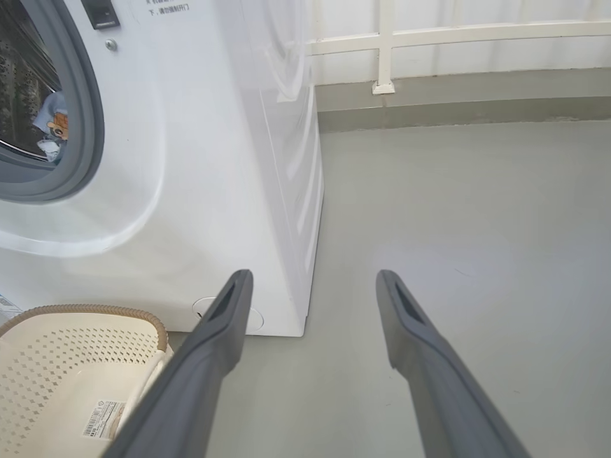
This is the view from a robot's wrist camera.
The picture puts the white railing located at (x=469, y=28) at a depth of 0.881 metres.
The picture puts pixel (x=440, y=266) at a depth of 0.585 metres.
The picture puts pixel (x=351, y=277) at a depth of 0.599 metres.
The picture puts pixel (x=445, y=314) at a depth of 0.513 metres.
